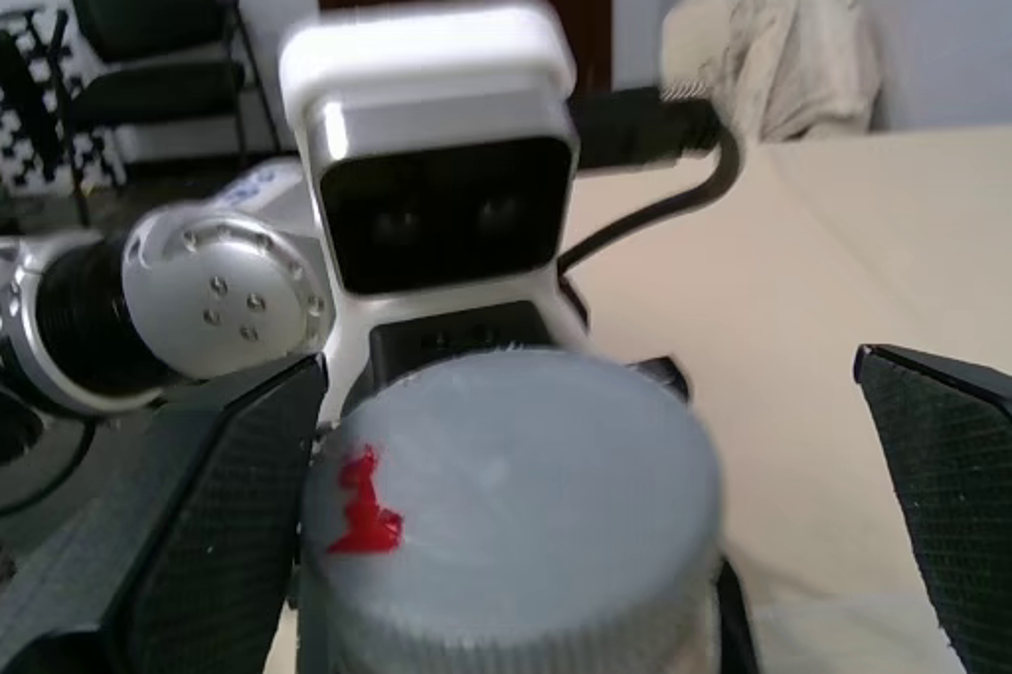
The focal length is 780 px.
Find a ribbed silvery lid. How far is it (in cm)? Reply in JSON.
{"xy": [510, 514], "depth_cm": 7.8}
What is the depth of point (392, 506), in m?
0.08
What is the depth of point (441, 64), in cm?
11.6
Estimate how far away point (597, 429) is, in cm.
8.6
